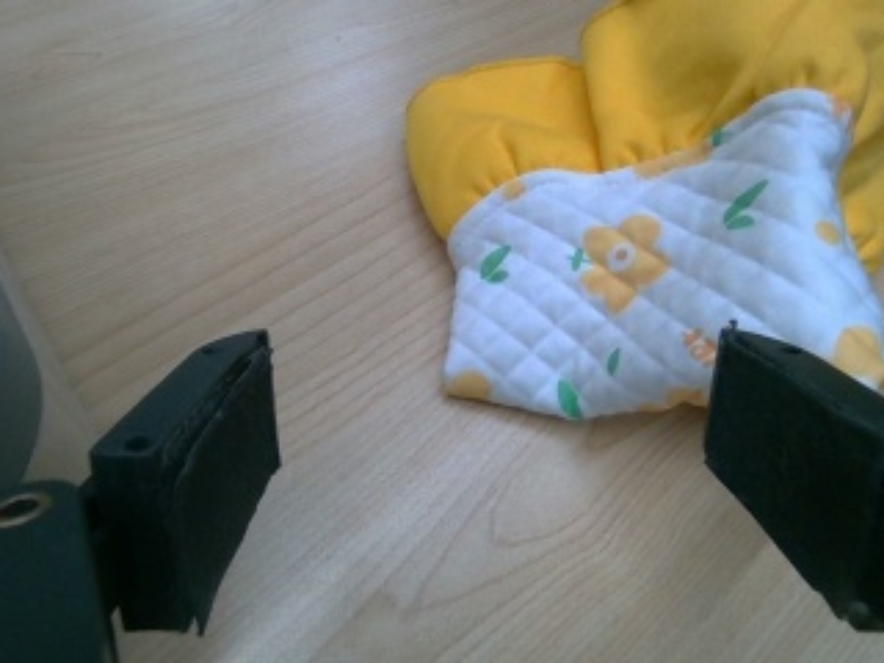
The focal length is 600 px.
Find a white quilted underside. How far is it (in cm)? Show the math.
Location: (575, 360)
Endpoints: (456, 305), (842, 225)
Span in the image = sqrt((842 - 456)^2 + (305 - 225)^2) = 394 px
Real span ≈ 10.8 cm
Depth = focal length * real span / span in the image = 600 * 10.8 / 394 = 16.4 cm
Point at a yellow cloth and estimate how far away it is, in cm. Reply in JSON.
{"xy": [686, 59], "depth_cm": 19.6}
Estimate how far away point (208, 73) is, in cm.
28.0
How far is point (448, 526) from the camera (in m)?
0.173
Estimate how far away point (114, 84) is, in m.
0.272
